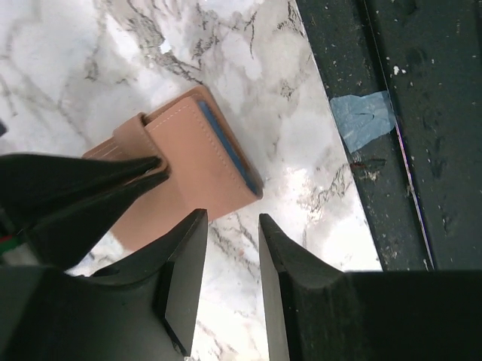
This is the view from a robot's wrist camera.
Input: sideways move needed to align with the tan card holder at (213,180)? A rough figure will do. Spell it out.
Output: left by one centimetre
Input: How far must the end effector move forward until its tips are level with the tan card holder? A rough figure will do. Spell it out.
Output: three centimetres
